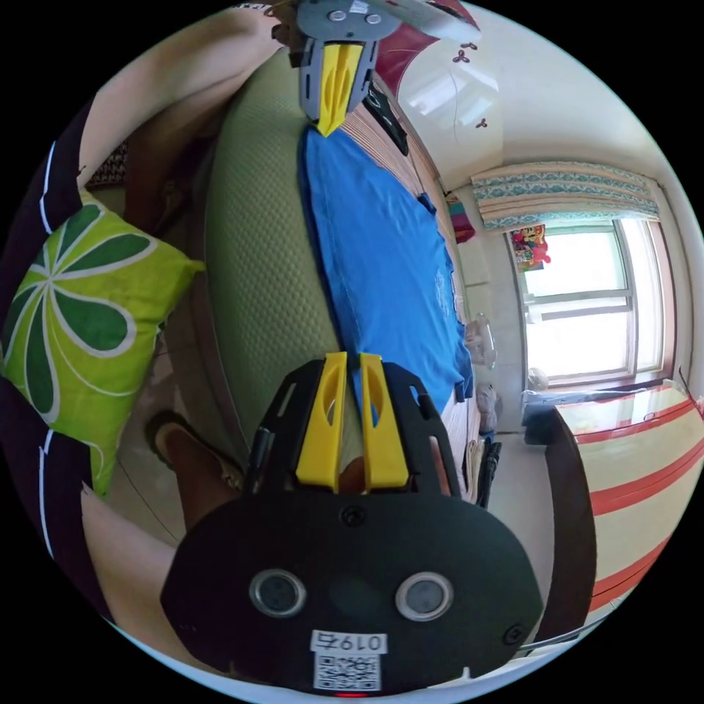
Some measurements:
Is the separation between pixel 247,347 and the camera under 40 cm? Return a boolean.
true
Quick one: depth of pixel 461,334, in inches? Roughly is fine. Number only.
42
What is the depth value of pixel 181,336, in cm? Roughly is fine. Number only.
67
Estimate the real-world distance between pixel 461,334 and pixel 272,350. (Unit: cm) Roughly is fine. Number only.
107
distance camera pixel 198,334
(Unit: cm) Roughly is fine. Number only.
74
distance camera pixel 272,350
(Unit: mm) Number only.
293
